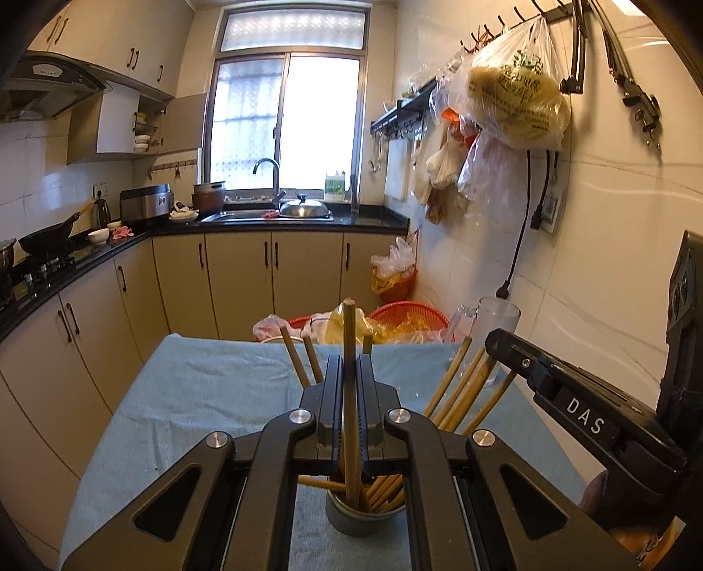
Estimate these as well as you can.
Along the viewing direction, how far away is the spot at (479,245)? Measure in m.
It's about 0.759 m away.
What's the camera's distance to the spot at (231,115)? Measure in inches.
It's 61.2 in away.
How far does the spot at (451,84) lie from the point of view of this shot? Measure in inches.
Depth: 16.6 in.
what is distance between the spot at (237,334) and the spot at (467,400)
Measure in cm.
It comes to 155.0 cm.
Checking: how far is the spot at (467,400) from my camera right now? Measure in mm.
Roughly 171 mm from the viewpoint.
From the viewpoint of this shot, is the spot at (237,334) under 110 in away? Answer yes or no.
Yes
